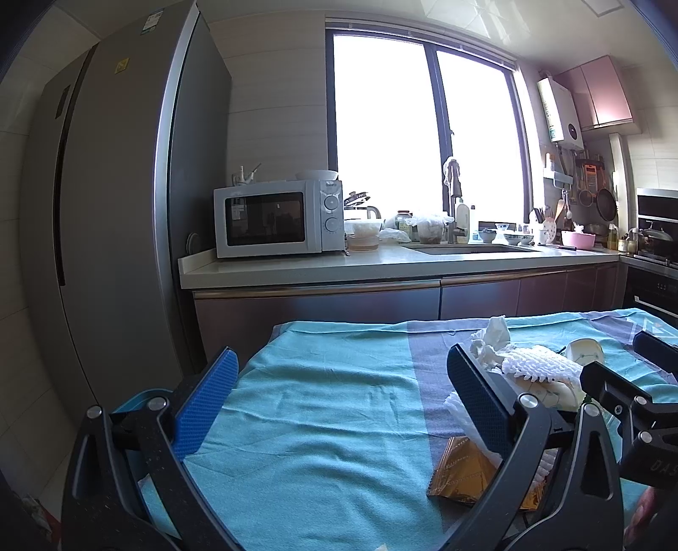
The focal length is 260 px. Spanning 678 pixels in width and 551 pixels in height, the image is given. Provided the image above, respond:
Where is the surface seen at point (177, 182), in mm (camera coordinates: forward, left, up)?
(621, 481, 268)

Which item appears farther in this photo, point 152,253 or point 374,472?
point 152,253

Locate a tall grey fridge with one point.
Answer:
(115,212)

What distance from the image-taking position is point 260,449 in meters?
0.194

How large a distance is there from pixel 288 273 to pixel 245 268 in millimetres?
138

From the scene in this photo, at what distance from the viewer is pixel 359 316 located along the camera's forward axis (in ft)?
2.313

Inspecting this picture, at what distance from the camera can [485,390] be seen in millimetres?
75

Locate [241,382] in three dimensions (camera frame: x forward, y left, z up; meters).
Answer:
(0.304, 0.132, -0.142)

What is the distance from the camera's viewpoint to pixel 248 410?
249 mm

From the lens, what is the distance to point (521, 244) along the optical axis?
3.912 feet

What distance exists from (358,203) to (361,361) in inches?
37.48

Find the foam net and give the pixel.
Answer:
[538, 365]

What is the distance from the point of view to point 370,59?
1.171 metres

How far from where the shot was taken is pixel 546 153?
1.253m

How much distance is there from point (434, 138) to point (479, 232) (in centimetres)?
60.4

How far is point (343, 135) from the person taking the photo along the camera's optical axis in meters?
1.256

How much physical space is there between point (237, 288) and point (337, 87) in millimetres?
1238

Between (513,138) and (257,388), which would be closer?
(257,388)

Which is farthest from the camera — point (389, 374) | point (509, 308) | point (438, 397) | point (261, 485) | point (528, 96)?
point (528, 96)
